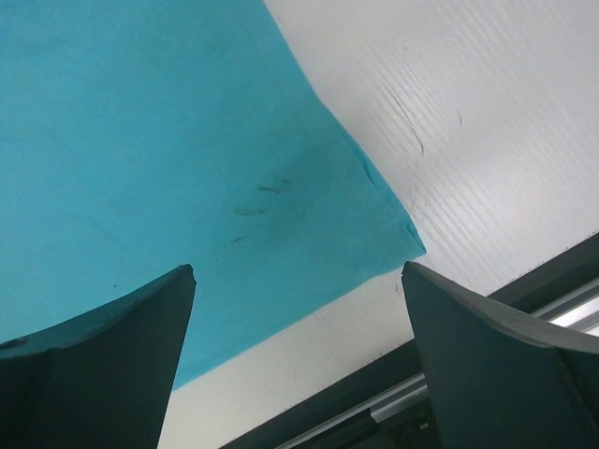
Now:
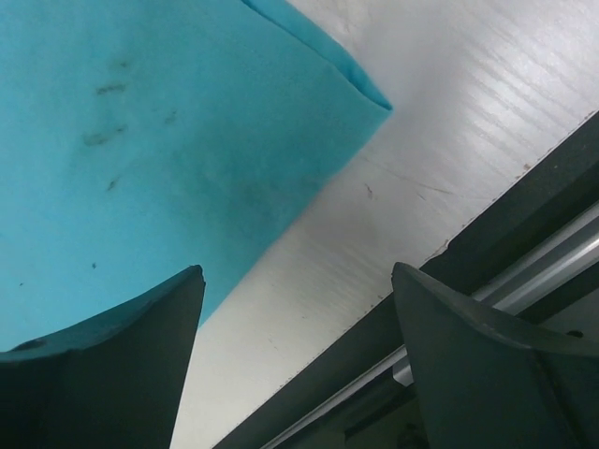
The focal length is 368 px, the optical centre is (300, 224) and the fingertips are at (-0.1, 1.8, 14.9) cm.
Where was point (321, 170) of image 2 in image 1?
[377, 270]
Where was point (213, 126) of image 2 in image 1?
[324, 229]
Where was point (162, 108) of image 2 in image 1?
[297, 209]
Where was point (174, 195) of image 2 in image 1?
[278, 257]
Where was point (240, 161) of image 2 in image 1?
[330, 252]
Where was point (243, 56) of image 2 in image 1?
[357, 202]
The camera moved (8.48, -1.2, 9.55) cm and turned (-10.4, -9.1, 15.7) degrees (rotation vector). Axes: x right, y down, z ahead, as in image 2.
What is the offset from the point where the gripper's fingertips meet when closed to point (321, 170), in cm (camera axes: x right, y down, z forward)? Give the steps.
In image 1: (377, 270)
Lens distortion: small
With the camera's turn undone = (377, 270) rotated by (10.4, 9.1, -15.7) degrees = (441, 172)
Disparity in x = 441 - 321 = 120 px
Pixels from centre = 441 - 300 = 141 px
Depth = (focal length · move right - pixels from centre · move ahead) / disparity = (368 · 8.48 - 141 · 9.55) / 120 = (3120.64 - 1346.55) / 120 = 1774.09 / 120 = 14.8 cm
Right of the camera = (x - centre x) · depth / focal length = (321 - 300) · 14.8 / 368 = 0.8 cm
Down from the camera = (y - centre y) · depth / focal length = (170 - 224) · 14.8 / 368 = -2.2 cm
From the fingertips = (right, down, depth) - fingertips = (0.8, -2.2, 14.8) - (-0.1, 1.8, 14.9) = (0.9, -4.0, -0.1) cm
Would the fingertips close on that exact spot? no
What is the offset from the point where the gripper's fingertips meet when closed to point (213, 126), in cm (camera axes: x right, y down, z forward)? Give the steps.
In image 1: (324, 229)
Lens distortion: small
With the camera's turn undone = (324, 229) rotated by (10.4, 9.1, -15.7) degrees = (375, 146)
Disparity in x = 375 - 213 = 162 px
Pixels from centre = 375 - 300 = 75 px
Depth = (focal length · move right - pixels from centre · move ahead) / disparity = (368 · 8.48 - 75 · 9.55) / 162 = (3120.64 - 716.25) / 162 = 2404.39 / 162 = 14.8 cm
Right of the camera = (x - centre x) · depth / focal length = (213 - 300) · 14.8 / 368 = -3.5 cm
Down from the camera = (y - centre y) · depth / focal length = (126 - 224) · 14.8 / 368 = -3.9 cm
From the fingertips = (right, down, depth) - fingertips = (-3.5, -3.9, 14.8) - (-0.1, 1.8, 14.9) = (-3.4, -5.7, -0.1) cm
Would the fingertips close on that exact spot? no
